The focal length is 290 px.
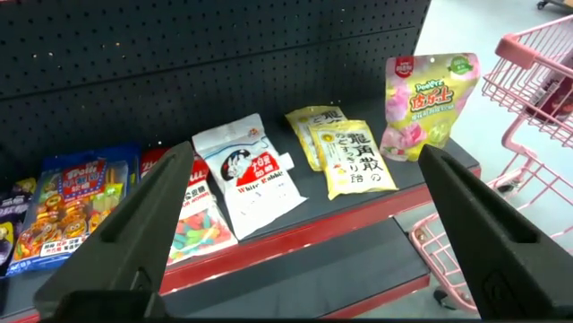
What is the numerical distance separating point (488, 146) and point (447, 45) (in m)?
1.33

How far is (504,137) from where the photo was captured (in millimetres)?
820

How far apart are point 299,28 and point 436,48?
2.18 m

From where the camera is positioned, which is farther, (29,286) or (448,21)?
(448,21)

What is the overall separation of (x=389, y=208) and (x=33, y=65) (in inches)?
24.97

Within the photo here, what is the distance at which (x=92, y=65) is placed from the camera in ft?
1.56

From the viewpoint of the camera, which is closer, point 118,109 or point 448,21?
point 118,109

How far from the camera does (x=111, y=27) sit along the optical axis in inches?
17.79

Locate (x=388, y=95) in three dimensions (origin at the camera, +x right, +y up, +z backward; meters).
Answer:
(0.178, 0.128, -0.515)

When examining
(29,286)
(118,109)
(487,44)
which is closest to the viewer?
(29,286)

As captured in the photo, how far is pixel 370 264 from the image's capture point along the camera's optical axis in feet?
2.81

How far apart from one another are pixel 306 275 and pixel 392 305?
28.7cm

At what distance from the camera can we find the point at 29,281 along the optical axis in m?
0.42

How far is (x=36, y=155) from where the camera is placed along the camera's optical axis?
0.54 meters

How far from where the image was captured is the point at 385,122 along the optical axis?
67.8 cm

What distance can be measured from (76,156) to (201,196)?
279 mm

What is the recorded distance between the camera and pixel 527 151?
89.5 cm

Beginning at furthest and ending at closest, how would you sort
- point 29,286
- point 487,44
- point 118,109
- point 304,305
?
point 487,44
point 304,305
point 118,109
point 29,286

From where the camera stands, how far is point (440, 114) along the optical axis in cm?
54.3

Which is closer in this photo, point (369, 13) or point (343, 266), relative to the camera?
point (369, 13)

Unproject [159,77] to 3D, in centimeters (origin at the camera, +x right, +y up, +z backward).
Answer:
(-23.1, 16.4, -52.6)

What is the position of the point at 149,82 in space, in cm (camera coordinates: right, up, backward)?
(-24.9, 15.4, -52.6)

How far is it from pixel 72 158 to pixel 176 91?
0.23 meters
